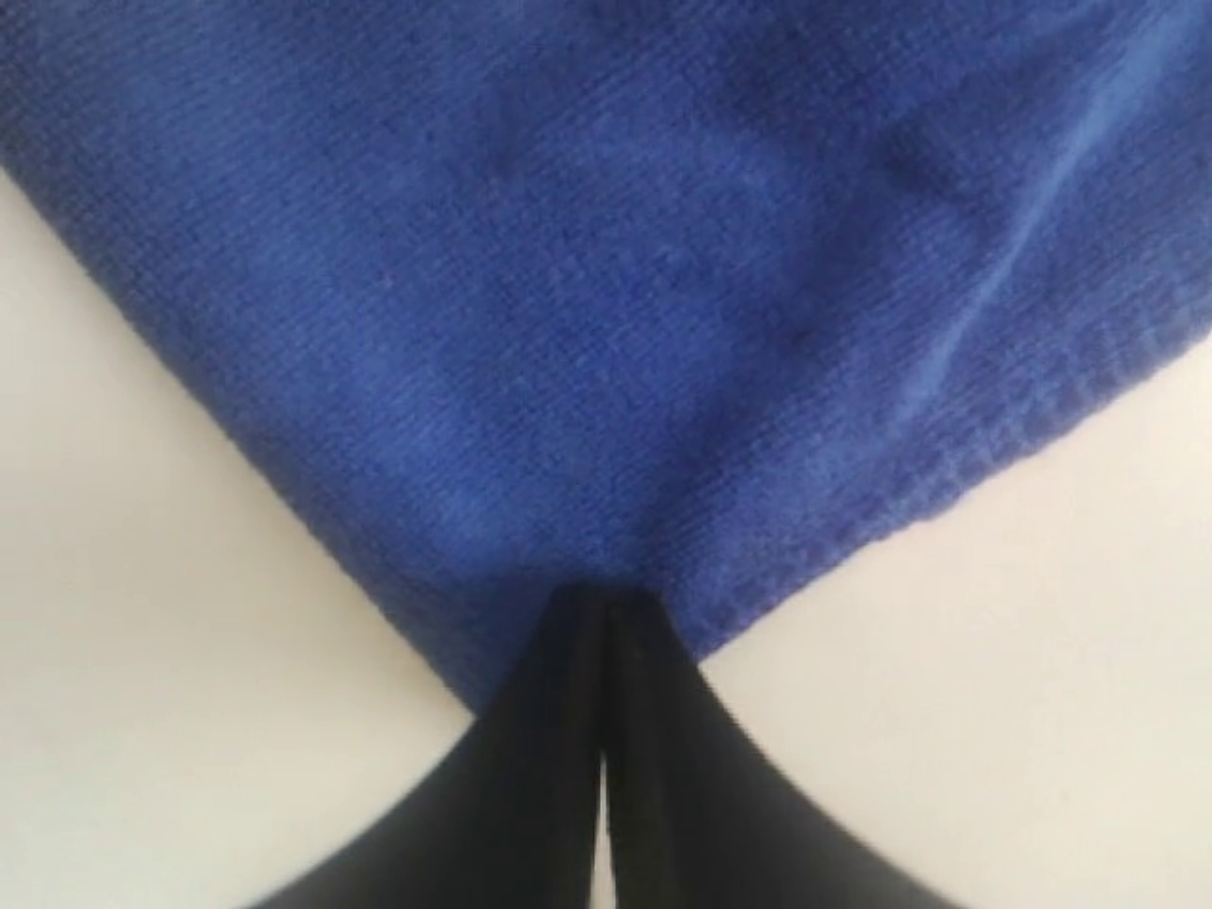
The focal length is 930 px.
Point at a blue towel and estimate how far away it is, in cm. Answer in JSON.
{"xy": [623, 283], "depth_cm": 10.9}
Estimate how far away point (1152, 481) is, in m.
0.121
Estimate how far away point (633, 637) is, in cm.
10.1
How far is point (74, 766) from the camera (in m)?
0.130
